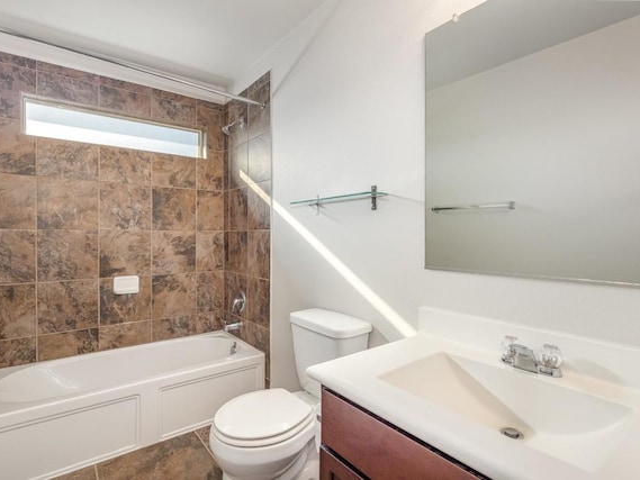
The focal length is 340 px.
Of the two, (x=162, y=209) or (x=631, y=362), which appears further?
(x=162, y=209)

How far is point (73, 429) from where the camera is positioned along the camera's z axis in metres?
1.83

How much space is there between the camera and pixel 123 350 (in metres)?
2.53

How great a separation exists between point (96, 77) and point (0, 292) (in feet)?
5.28

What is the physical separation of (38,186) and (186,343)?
1.54 metres

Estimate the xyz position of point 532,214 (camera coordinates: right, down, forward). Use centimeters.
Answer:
(68, -8, 108)

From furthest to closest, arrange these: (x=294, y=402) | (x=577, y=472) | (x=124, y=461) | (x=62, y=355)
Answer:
1. (x=62, y=355)
2. (x=124, y=461)
3. (x=294, y=402)
4. (x=577, y=472)

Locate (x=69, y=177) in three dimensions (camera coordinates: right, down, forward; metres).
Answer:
(-1.76, -0.44, 2.35)

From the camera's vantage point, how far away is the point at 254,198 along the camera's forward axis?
2.55m

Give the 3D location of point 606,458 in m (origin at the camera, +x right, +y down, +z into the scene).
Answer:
(0.51, 0.39, 0.61)

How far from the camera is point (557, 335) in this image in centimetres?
101

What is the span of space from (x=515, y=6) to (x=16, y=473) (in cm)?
299

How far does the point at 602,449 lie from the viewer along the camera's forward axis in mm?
735

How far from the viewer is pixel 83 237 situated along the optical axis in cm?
241

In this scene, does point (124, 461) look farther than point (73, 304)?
No

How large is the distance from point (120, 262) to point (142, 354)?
2.40 ft

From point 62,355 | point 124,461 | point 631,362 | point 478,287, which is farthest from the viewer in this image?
point 62,355

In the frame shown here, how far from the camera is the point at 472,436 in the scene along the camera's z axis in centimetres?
65

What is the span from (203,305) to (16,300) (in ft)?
4.04

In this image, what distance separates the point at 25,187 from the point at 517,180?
9.24 ft

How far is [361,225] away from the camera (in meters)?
1.63

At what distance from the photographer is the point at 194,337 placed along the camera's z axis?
2821mm

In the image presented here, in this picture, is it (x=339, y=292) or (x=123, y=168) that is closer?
(x=339, y=292)
